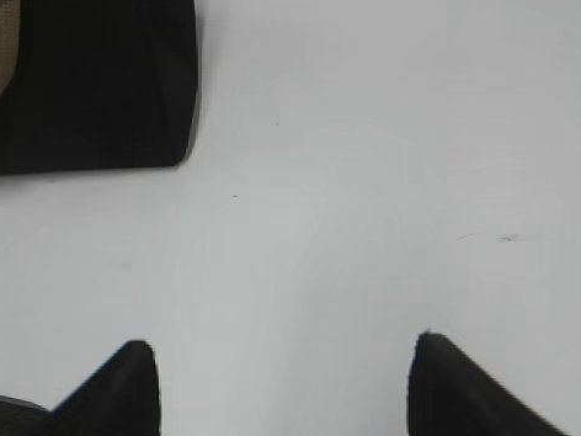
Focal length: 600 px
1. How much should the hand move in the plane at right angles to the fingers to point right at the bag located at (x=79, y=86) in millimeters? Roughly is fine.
118 millimeters to the left and 18 millimeters up, then it's aligned.
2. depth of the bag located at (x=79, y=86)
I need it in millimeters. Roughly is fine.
About 361 millimeters.
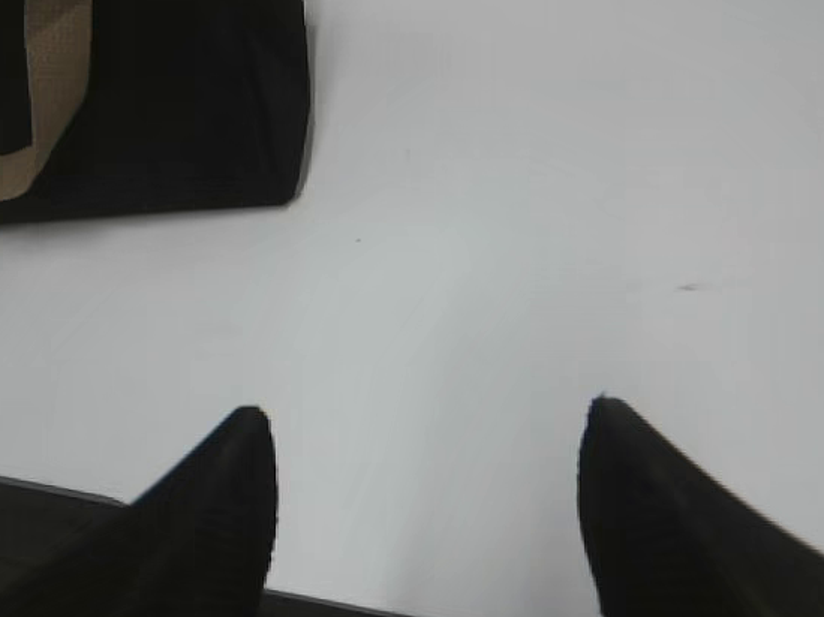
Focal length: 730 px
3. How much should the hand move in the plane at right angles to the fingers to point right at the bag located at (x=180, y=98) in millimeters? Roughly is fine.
115 millimeters to the left and 19 millimeters up, then it's aligned.
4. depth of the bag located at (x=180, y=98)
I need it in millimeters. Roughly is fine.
About 356 millimeters.
